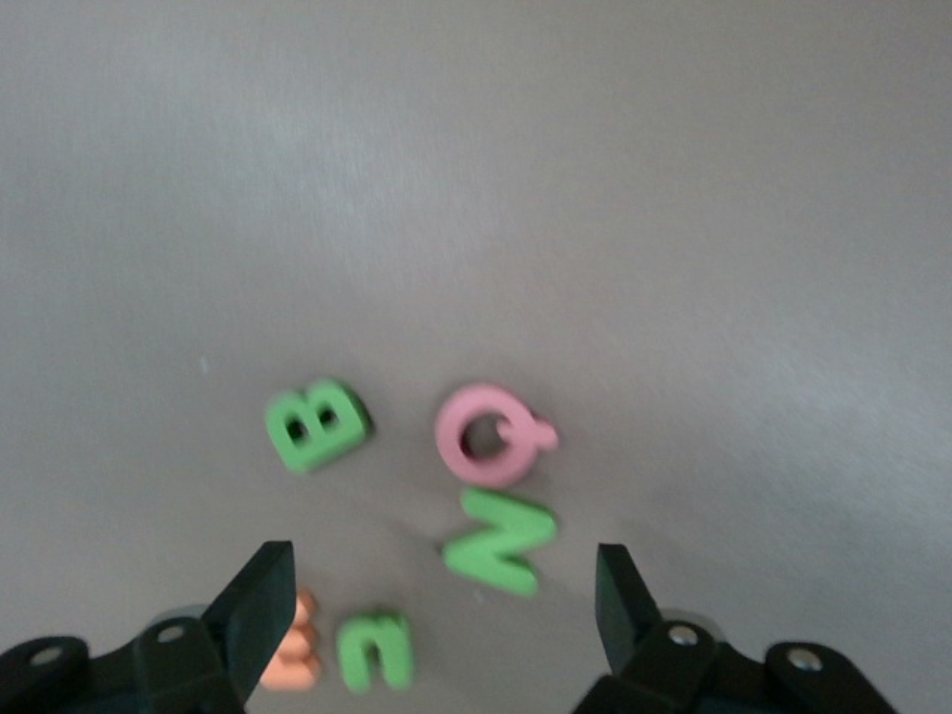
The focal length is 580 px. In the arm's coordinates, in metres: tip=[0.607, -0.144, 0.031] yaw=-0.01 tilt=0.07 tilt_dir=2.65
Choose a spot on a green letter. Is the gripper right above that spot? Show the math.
Green letter: pixel (484, 557)
Where the gripper would land: (456, 540)
Error right in the picture ~ 0.009 m
Error up in the picture ~ -0.005 m
Picture right, in the arm's axes = (cos(yaw), sin(yaw)) = (cos(-0.01), sin(-0.01)) = (1.000, -0.010)
Picture up, in the arm's axes = (-sin(yaw), cos(yaw)) = (0.010, 1.000)
Move = error right * picture right + error up * picture up = 0.009 * (1.000, -0.010) + (-0.005) * (0.010, 1.000) = (0.009, -0.005) m
Target = tip + move = (0.607, -0.144) + (0.009, -0.005) = (0.616, -0.149) m
Distance to move = sqrt(0.009**2 + (-0.005)**2) = 0.010 m
Lined up (within 0.02 m)? 0.010 < 0.02, so yes
